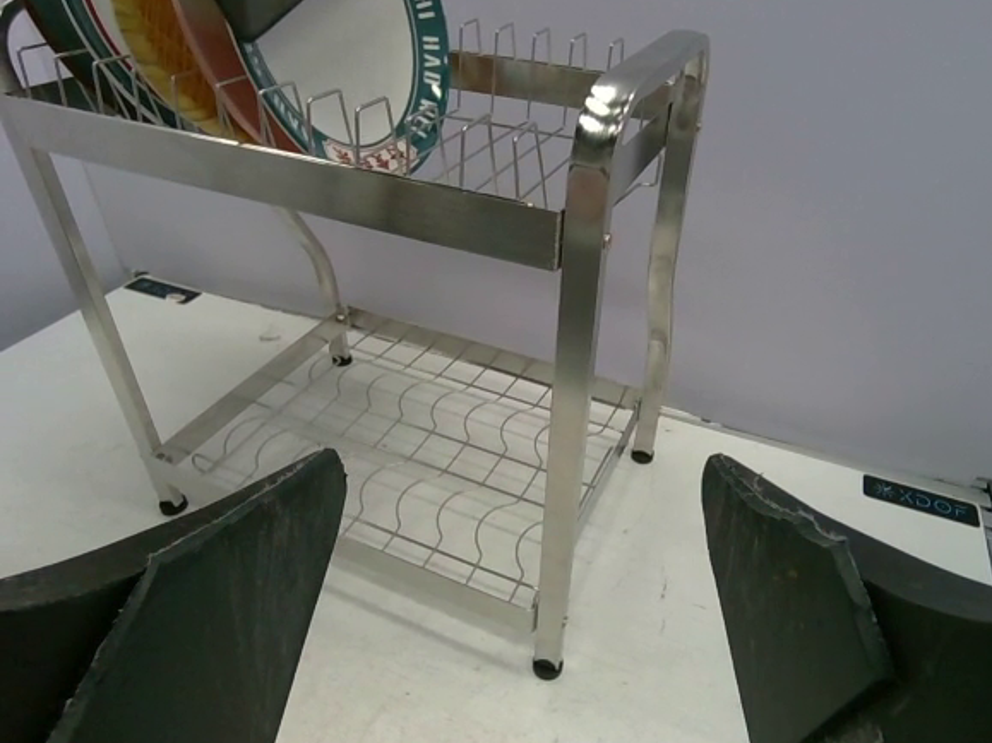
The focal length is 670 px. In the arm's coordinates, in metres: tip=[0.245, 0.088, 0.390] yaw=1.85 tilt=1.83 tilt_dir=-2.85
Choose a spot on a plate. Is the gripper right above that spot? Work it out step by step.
Plate: at (360, 35)
Where the gripper would land: below the picture
Gap right in the picture ≈ -0.124 m
Gap up in the picture ≈ 0.391 m
Picture right, in the arm's axes = (cos(yaw), sin(yaw)) = (cos(1.85), sin(1.85)) = (-0.276, 0.961)
Picture up, in the arm's axes = (-sin(yaw), cos(yaw)) = (-0.961, -0.276)
Move = gap right × picture right + gap up × picture up = -0.124 × (-0.276, 0.961) + 0.391 × (-0.961, -0.276) = (-0.342, -0.227) m
Goal = tip + move = (0.245, 0.088) + (-0.342, -0.227) = (-0.097, -0.139) m
Length of the move = √((-0.342)² + (-0.227)²) = 0.410 m
Lined up (within 0.02 m)? 0.410 ≥ 0.02, so no
